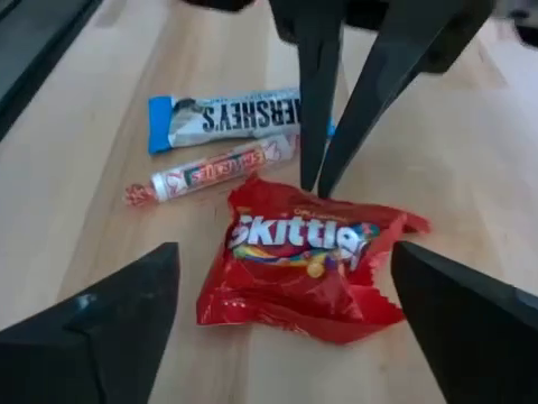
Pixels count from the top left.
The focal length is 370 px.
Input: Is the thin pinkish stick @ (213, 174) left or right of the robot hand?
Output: Left, that's it.
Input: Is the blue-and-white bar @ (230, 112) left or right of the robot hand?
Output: Left, that's it.
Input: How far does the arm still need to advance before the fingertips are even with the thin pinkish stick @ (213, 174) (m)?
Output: 0.054 meters along the approach axis.
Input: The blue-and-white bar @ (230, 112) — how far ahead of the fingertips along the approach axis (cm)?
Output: Estimated 8.2 centimeters.
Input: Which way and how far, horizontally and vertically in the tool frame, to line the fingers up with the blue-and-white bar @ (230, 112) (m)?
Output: Go 0.025 meters left and 0.033 meters up.
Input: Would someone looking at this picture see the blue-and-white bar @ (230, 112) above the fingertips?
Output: Yes.
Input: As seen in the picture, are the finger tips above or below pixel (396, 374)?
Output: The finger tips appear above pixel (396, 374) in the picture.
